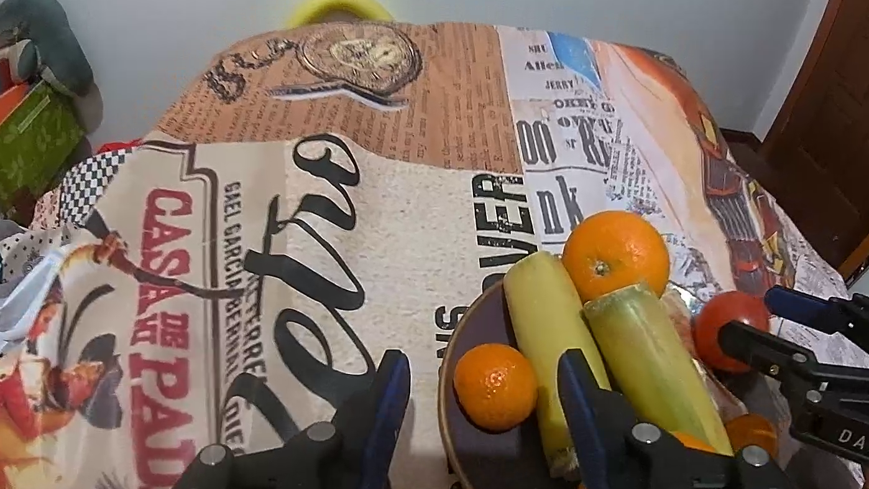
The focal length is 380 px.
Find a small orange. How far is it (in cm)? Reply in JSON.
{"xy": [496, 388], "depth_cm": 14.5}
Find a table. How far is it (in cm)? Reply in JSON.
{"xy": [361, 234], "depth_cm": 22.7}
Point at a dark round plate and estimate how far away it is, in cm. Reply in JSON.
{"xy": [485, 458], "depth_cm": 14.1}
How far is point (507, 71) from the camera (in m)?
0.37
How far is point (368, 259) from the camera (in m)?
0.22
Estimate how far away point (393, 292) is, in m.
0.21
